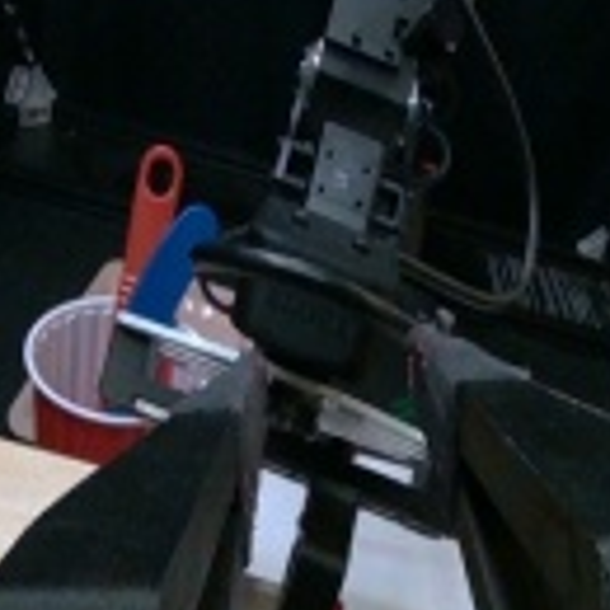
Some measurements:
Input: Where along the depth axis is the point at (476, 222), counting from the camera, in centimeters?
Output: 86
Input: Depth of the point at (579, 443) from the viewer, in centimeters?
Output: 9
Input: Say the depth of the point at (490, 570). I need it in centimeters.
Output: 11
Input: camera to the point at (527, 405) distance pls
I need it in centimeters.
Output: 10
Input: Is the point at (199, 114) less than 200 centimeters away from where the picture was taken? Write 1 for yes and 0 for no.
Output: 1
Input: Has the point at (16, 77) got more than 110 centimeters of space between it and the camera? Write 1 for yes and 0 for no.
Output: 0
